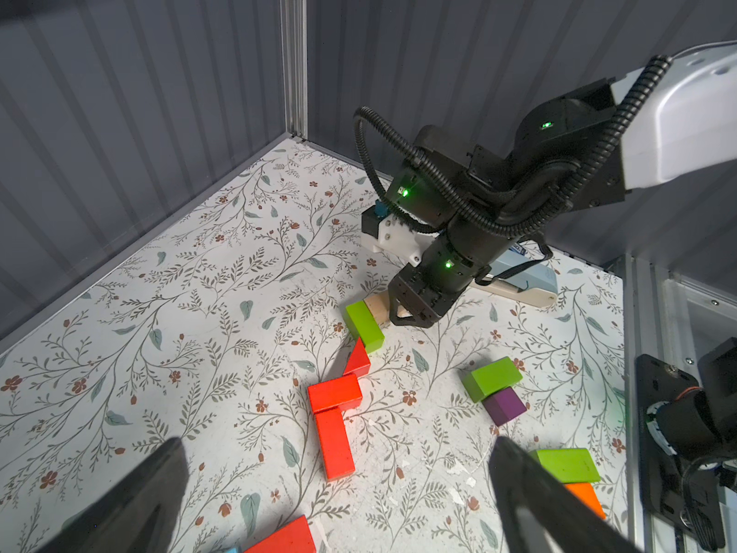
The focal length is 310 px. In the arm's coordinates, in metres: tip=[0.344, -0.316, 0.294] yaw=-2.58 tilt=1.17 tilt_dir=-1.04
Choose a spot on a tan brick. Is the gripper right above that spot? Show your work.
Tan brick: at (377, 306)
Where the gripper would land: (320, 523)
Offset right in the picture ≈ 0.072 m
Offset up in the picture ≈ 0.224 m
Picture right, in the arm's axes = (cos(yaw), sin(yaw)) = (cos(-2.58), sin(-2.58)) = (-0.846, -0.533)
Picture up, in the arm's axes = (-sin(yaw), cos(yaw)) = (0.533, -0.846)
Move = offset right * picture right + offset up * picture up = 0.072 * (-0.846, -0.533) + 0.224 * (0.533, -0.846) = (0.058, -0.228) m
Target = tip + move = (0.344, -0.316) + (0.058, -0.228) = (0.402, -0.544) m
Distance to move = sqrt(0.058^2 + (-0.228)^2) = 0.235 m
Lined up (within 0.02 m)? 0.235 >= 0.02, so no
